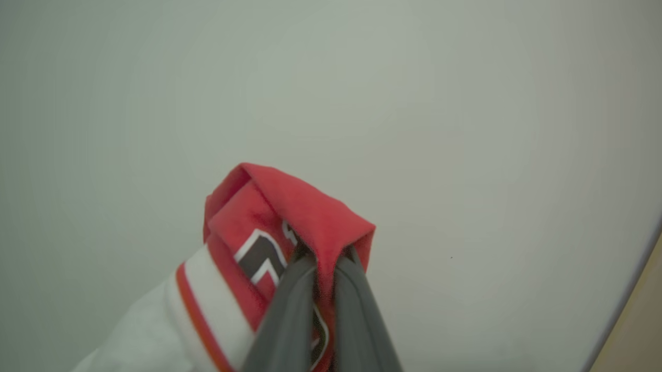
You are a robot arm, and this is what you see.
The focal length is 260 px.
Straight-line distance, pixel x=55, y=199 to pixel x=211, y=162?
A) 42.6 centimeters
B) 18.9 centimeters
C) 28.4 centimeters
C
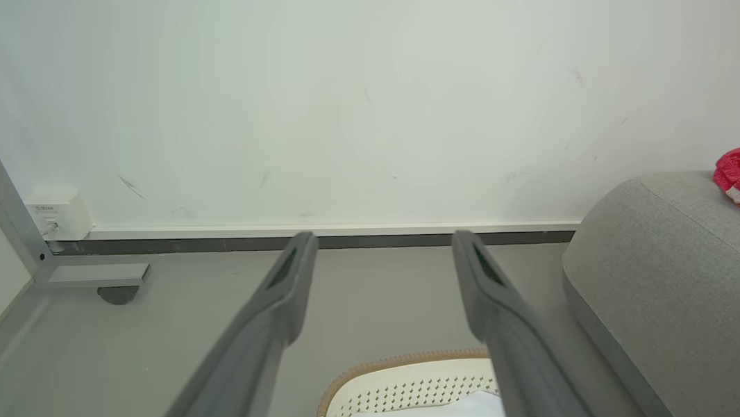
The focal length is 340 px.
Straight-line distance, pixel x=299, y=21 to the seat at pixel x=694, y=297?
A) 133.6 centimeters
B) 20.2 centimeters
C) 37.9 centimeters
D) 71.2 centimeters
D
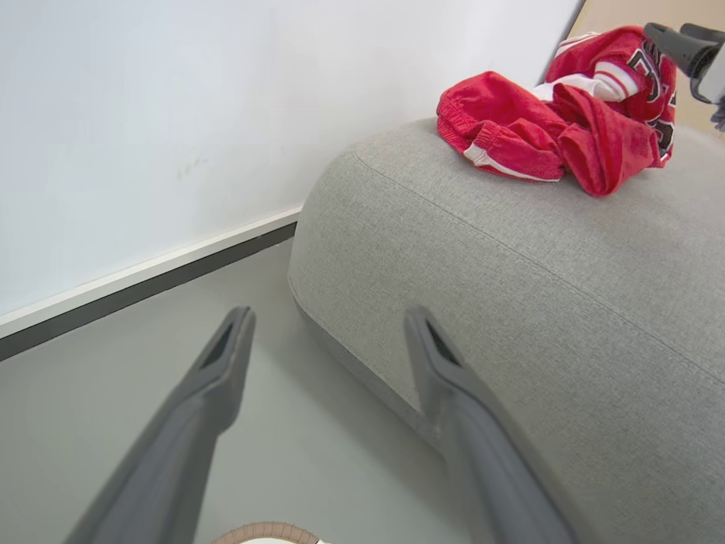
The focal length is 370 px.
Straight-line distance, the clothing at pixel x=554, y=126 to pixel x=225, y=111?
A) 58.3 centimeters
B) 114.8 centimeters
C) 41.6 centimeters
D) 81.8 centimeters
C
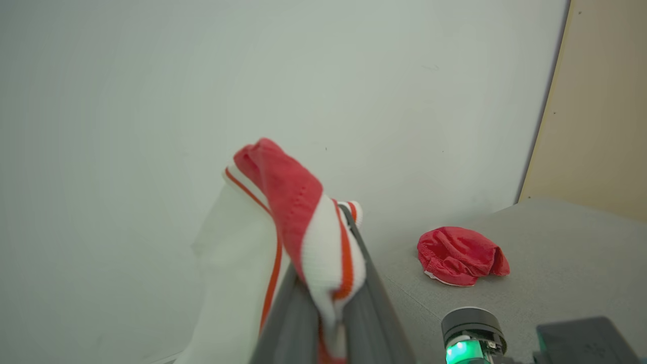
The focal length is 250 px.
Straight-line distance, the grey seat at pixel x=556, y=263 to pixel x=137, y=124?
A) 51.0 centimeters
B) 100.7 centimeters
B
